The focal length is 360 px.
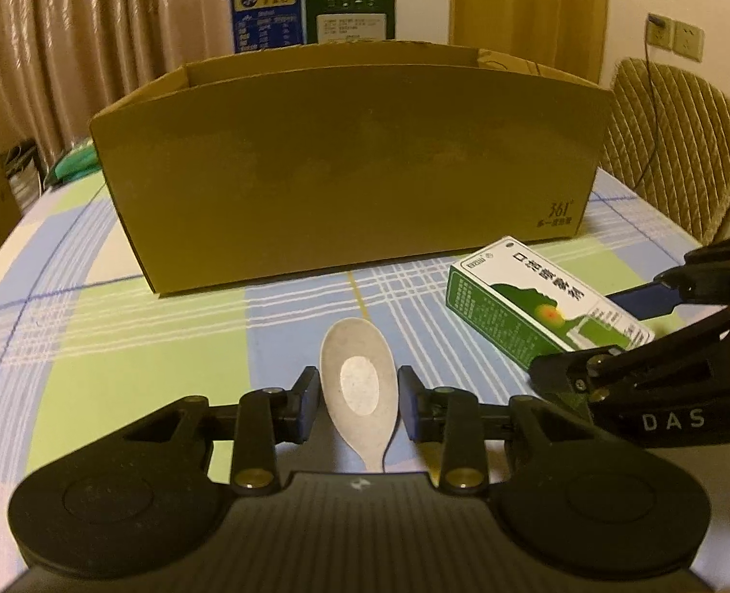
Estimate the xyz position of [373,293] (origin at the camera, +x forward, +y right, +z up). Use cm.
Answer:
(21.9, 0.5, 0.2)

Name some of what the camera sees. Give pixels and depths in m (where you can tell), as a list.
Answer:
- large open cardboard box (353,167): 0.185 m
- white spoon (358,389): 0.153 m
- padded chair (676,138)

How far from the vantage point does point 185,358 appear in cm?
18.1

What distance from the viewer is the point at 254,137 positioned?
0.528 ft

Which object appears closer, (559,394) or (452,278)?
(559,394)

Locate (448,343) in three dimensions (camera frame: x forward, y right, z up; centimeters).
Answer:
(18.9, 4.5, -2.5)

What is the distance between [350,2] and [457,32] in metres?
0.324

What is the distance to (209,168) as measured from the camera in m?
0.166

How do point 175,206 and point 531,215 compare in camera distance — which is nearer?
point 175,206

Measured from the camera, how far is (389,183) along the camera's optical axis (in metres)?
0.197

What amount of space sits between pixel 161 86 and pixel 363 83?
0.612ft

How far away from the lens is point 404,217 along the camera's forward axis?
0.709 feet

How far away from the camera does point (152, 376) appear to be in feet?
0.557

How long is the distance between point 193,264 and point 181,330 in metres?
0.042

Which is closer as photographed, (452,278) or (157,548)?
(157,548)

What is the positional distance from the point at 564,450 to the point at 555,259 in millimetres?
217

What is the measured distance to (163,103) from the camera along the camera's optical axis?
136 millimetres

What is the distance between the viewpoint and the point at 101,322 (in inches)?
7.77
